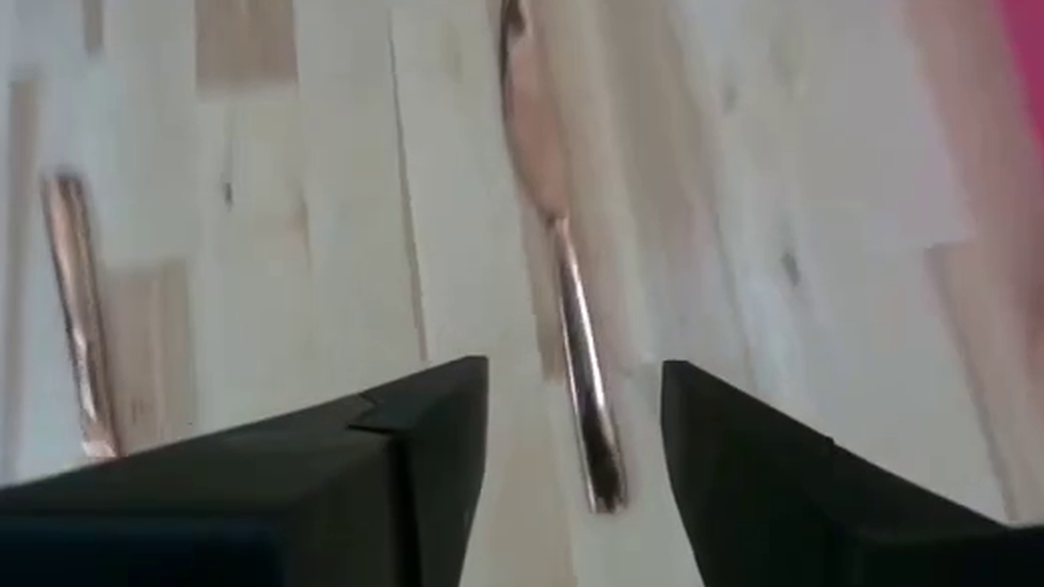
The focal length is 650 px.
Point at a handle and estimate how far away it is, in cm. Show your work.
Pixel: (596, 415)
Opposite edges: (561, 218), (610, 511)
Apparent size = √((610 - 561)² + (511 - 218)²) = 297 px
Physical size ≈ 11.2 cm
Distance from the camera = focal length × physical size / apparent size = 650 × 11.2 / 297 = 24.5 cm
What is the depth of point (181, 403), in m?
0.255
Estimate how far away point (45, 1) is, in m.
0.301
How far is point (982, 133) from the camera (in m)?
0.259
